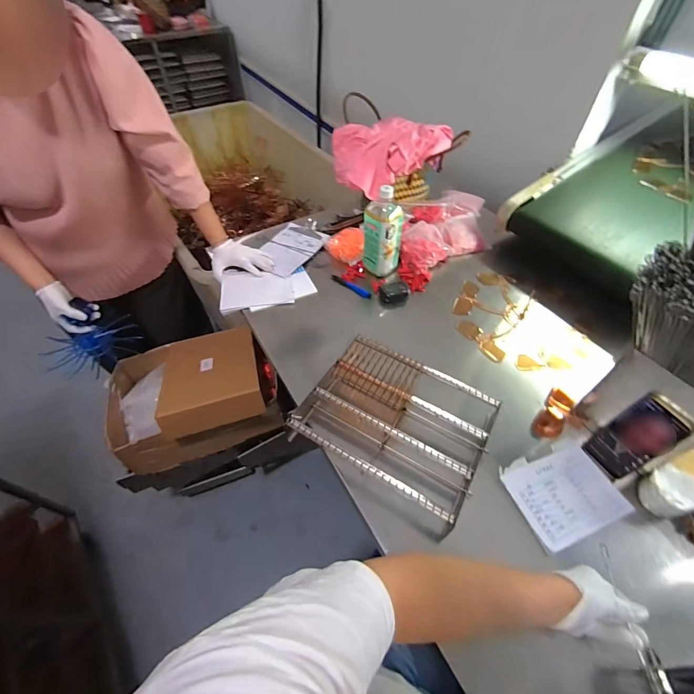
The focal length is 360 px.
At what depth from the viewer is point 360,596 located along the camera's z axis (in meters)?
0.321

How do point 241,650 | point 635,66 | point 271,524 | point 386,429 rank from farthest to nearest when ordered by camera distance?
1. point 271,524
2. point 635,66
3. point 386,429
4. point 241,650

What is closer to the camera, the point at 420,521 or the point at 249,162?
the point at 420,521

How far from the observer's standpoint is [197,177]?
34.24 inches

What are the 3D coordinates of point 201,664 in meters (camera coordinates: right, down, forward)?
(-0.076, 0.167, 0.190)

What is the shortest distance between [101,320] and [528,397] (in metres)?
1.078

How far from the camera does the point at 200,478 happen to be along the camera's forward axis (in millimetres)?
1275

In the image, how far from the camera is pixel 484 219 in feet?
3.752

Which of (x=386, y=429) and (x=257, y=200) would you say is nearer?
(x=386, y=429)

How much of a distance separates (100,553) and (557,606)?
4.828 feet

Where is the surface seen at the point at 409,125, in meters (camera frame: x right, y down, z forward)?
(0.171, -0.604, 0.959)

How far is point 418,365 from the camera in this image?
0.680 meters

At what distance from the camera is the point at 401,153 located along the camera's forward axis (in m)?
0.872

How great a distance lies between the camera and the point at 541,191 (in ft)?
3.200

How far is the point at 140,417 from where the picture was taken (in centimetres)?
106.1

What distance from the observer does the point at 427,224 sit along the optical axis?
1.023 metres

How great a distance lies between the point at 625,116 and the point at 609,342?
0.703 metres

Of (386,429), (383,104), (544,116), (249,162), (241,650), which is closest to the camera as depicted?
(241,650)

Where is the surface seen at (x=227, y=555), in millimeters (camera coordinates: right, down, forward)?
(-428, 751, 1303)

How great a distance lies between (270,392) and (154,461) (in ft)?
1.255

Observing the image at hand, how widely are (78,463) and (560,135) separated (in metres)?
2.223

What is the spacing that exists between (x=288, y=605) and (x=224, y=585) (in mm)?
1232

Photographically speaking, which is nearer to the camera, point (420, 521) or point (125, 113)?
point (420, 521)
